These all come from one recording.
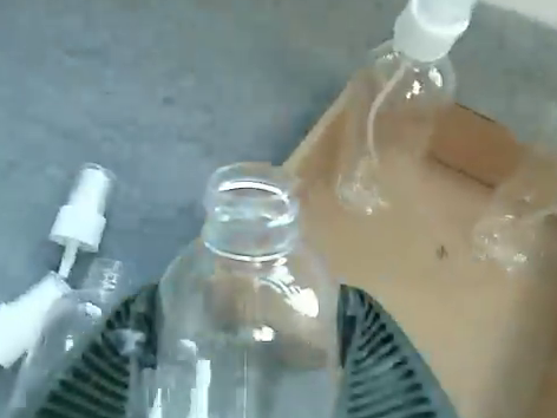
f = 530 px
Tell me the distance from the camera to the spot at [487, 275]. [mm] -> 276
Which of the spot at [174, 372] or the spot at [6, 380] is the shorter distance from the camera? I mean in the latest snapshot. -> spot at [174, 372]
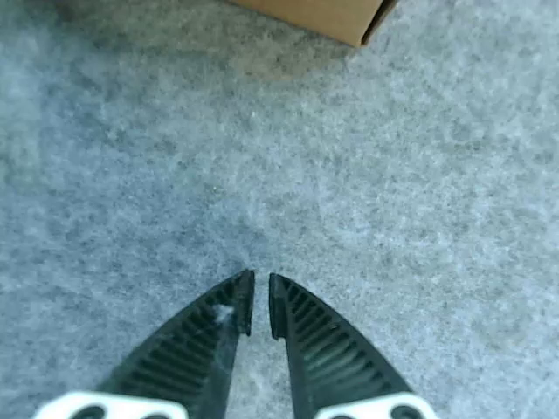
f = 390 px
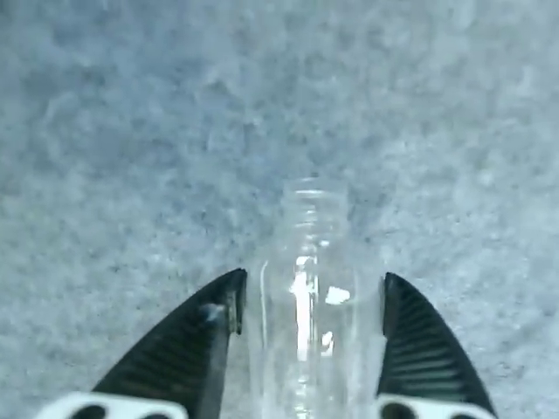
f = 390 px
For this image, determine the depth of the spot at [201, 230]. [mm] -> 129
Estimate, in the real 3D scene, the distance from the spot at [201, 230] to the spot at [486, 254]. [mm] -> 92
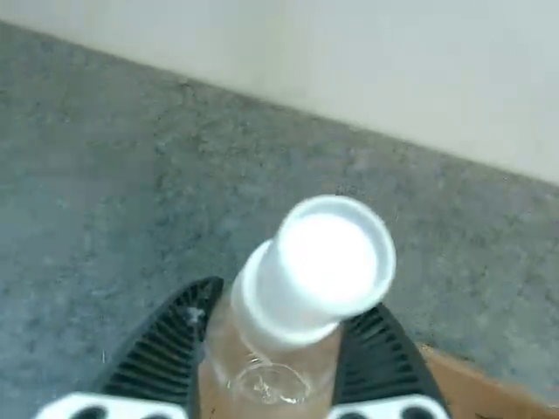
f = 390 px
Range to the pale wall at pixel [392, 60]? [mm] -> 251
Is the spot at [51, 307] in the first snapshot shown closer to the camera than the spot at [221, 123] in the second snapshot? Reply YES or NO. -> NO.
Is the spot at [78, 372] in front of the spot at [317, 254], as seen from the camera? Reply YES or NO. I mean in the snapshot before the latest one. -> NO.
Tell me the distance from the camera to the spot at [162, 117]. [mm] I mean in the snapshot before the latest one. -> 113
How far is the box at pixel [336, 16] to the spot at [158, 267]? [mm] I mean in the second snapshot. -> 103
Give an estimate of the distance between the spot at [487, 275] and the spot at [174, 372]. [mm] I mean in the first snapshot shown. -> 212
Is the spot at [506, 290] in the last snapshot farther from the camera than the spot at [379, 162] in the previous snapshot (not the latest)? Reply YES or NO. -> YES.
